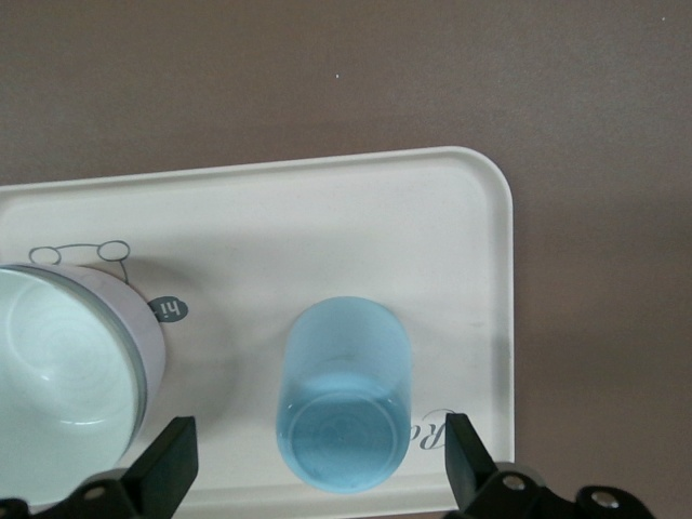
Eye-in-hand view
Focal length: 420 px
- Along the camera axes (x right, y up, z forward), how far is the blue cup from the camera in each direction? Give signed values in centimeters.
= (-0.1, -5.1, 16.2)
